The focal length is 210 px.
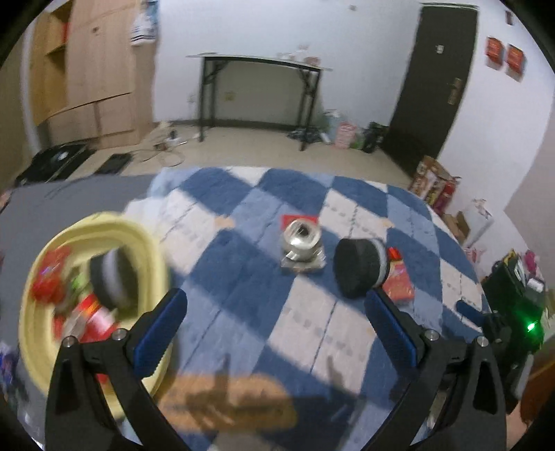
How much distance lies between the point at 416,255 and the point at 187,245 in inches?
14.71

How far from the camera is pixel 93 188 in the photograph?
0.319 m

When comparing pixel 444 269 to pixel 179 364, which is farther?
pixel 444 269

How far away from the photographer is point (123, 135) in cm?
130.1

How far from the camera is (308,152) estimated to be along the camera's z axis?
1.671 m

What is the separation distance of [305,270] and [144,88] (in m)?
1.919

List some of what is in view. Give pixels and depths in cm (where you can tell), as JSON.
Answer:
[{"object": "black cylinder", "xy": [357, 267], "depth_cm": 22.5}, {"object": "yellow tray", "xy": [31, 312]}, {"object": "silver jar", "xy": [301, 239], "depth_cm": 24.7}]

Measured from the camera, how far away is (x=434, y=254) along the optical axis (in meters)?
0.327

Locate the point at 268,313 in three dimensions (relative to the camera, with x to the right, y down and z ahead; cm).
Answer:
(-0.9, 10.1, 23.8)

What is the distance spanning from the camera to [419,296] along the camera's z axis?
0.874ft

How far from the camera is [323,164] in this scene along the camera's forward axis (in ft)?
5.158

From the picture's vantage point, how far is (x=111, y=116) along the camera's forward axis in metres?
1.144

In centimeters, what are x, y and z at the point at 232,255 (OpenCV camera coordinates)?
(-5.8, 3.6, 28.0)

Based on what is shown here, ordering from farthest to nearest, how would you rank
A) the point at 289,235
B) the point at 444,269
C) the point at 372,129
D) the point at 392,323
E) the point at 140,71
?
the point at 372,129 → the point at 140,71 → the point at 444,269 → the point at 289,235 → the point at 392,323

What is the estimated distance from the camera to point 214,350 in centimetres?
20.2

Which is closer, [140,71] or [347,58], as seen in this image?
[140,71]

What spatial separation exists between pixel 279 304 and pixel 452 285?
1.065ft

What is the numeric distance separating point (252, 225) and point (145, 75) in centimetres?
182.4
